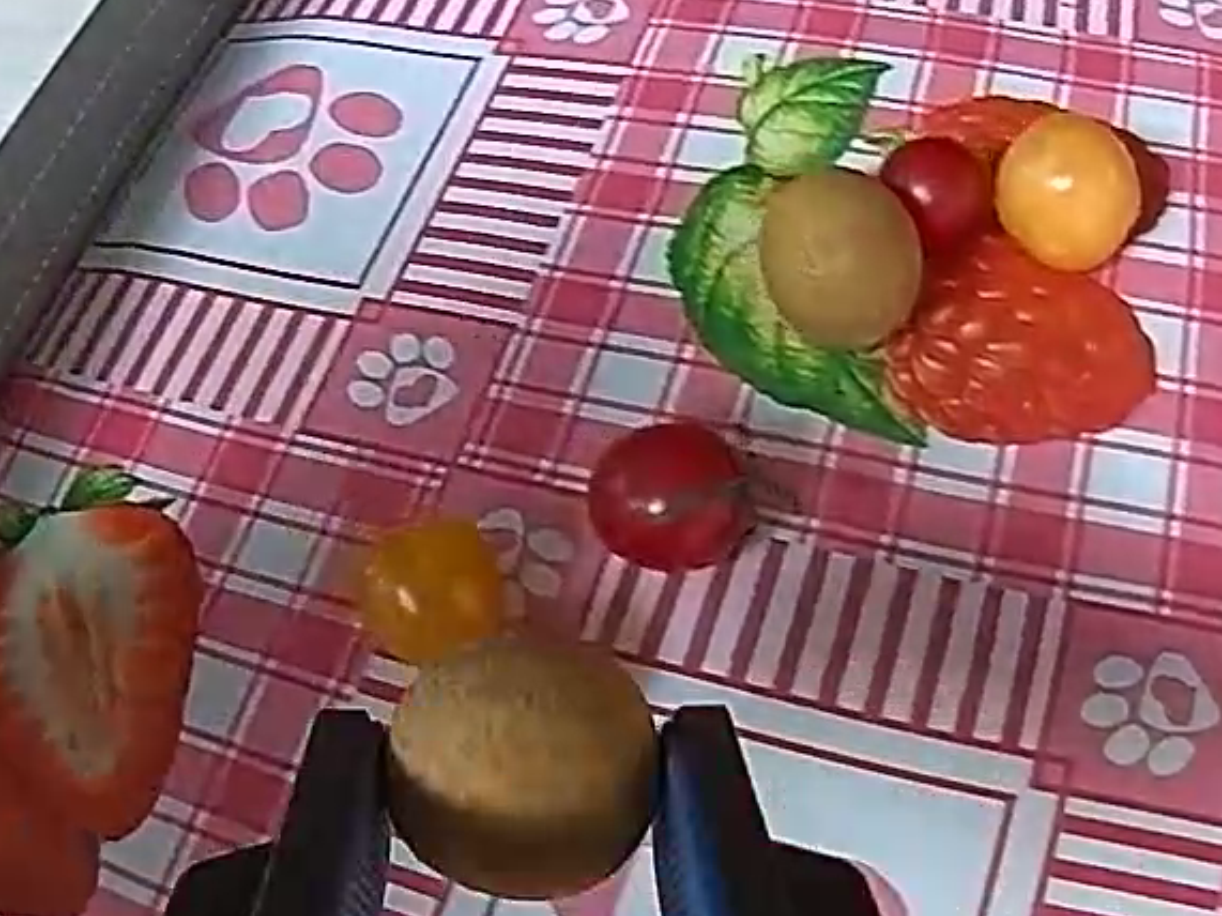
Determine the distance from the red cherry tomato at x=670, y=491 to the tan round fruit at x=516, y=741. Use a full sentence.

The vector from the red cherry tomato at x=670, y=491 to the tan round fruit at x=516, y=741 has a length of 7.5 cm.

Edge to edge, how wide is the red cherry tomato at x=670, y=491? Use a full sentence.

The real width of the red cherry tomato at x=670, y=491 is roughly 2.2 cm.

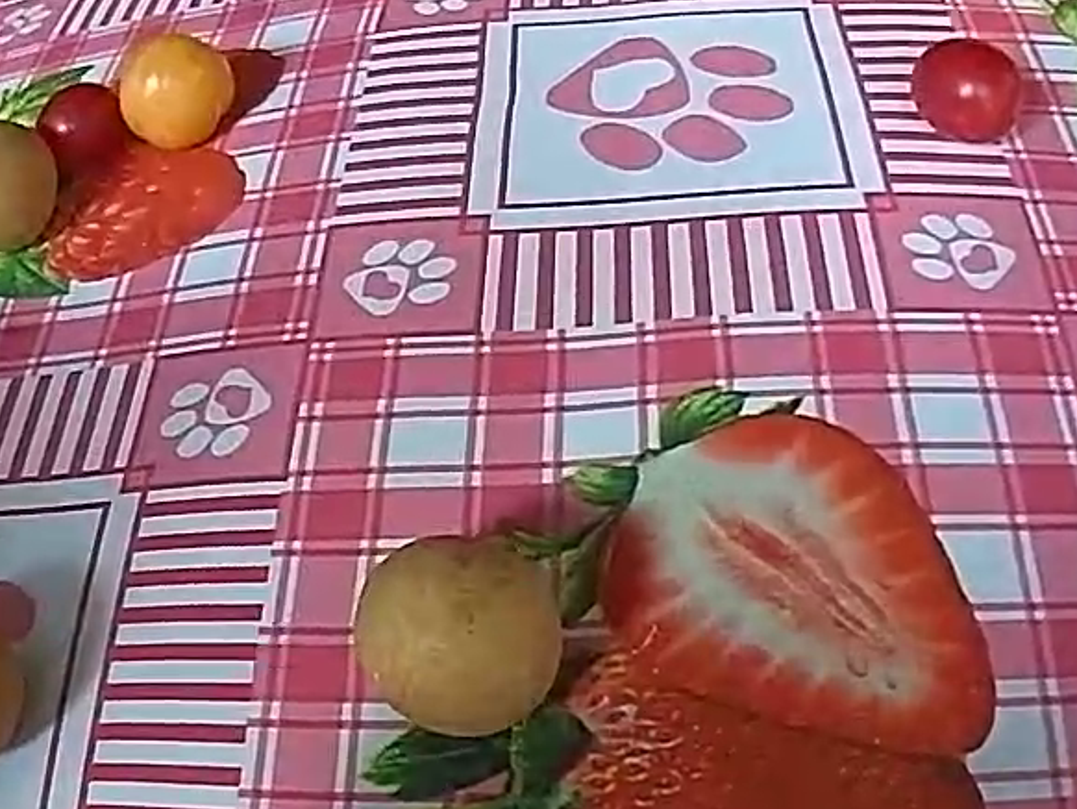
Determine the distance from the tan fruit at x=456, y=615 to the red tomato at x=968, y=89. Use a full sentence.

The vector from the tan fruit at x=456, y=615 to the red tomato at x=968, y=89 has a length of 13.4 cm.

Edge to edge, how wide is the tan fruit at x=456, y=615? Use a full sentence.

The real width of the tan fruit at x=456, y=615 is roughly 2.6 cm.

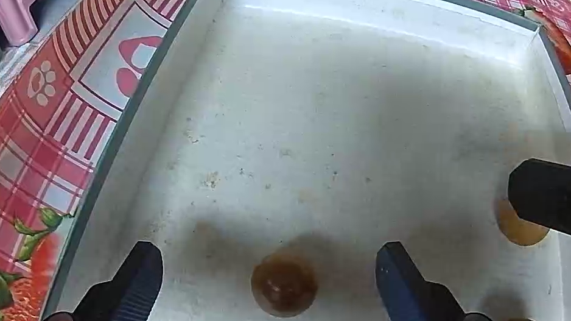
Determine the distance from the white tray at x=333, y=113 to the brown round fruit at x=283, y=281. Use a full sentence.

The vector from the white tray at x=333, y=113 to the brown round fruit at x=283, y=281 has a length of 9.0 cm.

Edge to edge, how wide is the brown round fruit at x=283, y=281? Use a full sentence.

The real width of the brown round fruit at x=283, y=281 is roughly 2.1 cm.

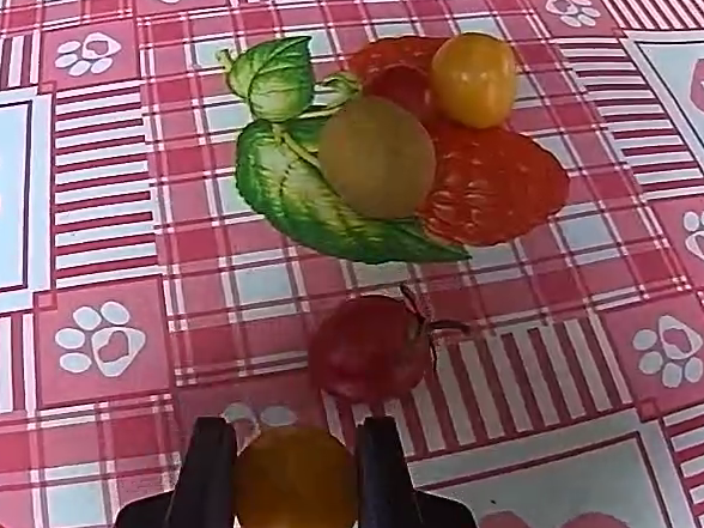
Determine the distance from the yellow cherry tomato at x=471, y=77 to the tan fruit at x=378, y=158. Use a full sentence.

The vector from the yellow cherry tomato at x=471, y=77 to the tan fruit at x=378, y=158 has a length of 4.1 cm.

